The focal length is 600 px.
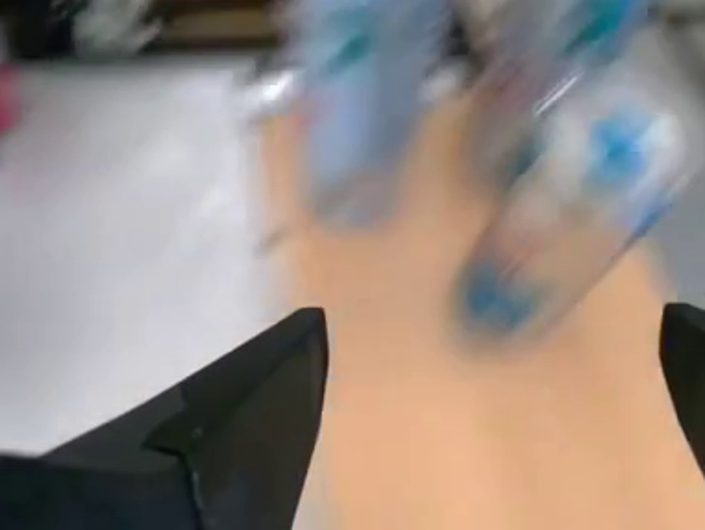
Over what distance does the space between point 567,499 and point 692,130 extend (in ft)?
5.812

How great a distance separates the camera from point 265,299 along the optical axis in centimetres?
44.7

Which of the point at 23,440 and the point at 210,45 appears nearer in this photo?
the point at 23,440

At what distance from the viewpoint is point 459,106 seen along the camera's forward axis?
34.8 cm

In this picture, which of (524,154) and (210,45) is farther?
(210,45)

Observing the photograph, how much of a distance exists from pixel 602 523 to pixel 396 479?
92 mm

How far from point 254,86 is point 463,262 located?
0.311m

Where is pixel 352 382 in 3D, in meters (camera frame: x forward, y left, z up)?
(0.274, -0.001, -0.052)

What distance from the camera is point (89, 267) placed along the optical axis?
0.452m

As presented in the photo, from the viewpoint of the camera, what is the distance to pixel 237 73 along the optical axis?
53.8cm

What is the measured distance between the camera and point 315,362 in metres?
0.100

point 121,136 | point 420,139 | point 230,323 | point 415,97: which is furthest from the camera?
point 121,136

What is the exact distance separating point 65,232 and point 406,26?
1.141ft

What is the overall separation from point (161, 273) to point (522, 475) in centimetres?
29.7

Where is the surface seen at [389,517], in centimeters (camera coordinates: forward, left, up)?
(25.1, -1.6, -10.4)

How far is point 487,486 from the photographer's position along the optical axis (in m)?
0.257

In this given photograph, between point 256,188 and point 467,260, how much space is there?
23.7cm

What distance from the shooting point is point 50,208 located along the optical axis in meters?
0.471

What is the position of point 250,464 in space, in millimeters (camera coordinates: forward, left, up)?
(76, 12, -24)

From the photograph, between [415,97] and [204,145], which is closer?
[415,97]

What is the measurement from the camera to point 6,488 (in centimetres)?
4.1

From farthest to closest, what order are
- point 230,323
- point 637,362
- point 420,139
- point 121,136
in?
1. point 121,136
2. point 230,323
3. point 420,139
4. point 637,362

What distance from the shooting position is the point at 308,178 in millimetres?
318
